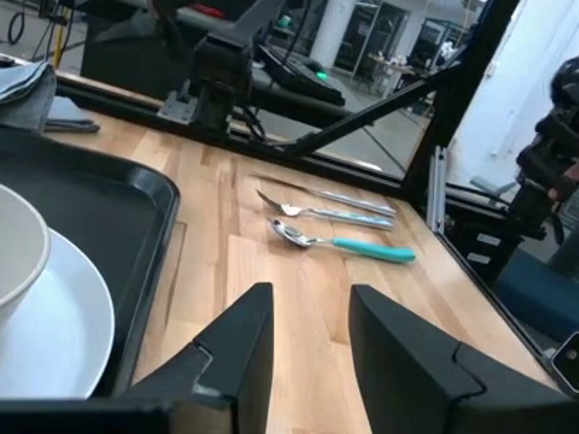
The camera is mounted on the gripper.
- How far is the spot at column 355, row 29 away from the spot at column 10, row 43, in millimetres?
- 2899 mm or so.
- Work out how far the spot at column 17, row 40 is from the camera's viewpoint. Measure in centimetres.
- About 332.8 cm from the camera.
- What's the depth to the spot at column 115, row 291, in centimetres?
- Depth: 33.2 cm.
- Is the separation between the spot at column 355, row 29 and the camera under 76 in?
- No.
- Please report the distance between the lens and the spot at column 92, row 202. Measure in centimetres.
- Roughly 42.5 cm.
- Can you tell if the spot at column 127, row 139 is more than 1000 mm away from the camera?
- No.
